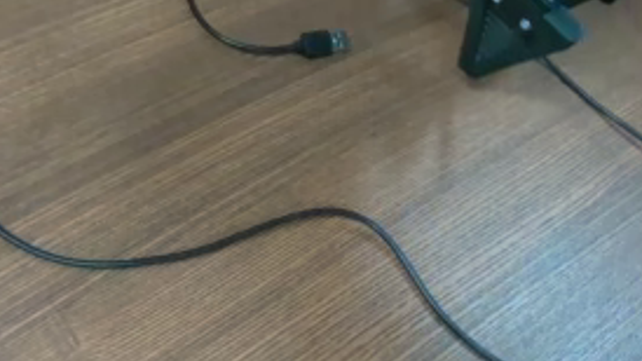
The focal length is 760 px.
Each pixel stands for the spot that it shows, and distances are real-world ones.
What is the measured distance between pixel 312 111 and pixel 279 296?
4.55 inches

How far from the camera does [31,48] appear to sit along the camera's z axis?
0.406m

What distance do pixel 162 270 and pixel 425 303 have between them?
0.135 metres

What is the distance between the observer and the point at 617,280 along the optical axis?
43.7cm

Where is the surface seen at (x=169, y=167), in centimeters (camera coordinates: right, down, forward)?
(-7.9, -0.7, 39.4)

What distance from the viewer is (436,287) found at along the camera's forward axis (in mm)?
403

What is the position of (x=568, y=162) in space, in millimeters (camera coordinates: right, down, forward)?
(152, -11, 471)

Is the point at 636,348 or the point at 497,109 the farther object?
the point at 497,109

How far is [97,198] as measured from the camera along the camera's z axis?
14.75 inches

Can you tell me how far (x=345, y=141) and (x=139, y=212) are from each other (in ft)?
0.407

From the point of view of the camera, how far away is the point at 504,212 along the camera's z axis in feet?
1.441

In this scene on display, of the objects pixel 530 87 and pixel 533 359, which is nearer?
pixel 533 359

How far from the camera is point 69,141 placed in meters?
0.385

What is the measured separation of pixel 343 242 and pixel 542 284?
11.5cm

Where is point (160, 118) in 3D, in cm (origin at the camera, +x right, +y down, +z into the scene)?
(-8.7, -3.3, 40.7)

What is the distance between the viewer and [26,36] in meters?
0.408

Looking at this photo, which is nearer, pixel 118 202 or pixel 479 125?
pixel 118 202

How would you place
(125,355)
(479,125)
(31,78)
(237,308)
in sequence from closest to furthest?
(125,355) → (237,308) → (31,78) → (479,125)

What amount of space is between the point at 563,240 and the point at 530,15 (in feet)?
0.430

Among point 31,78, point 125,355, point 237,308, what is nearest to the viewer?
point 125,355

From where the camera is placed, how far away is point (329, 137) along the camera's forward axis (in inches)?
16.96

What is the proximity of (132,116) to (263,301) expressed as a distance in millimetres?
122

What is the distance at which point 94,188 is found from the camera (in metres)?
0.376
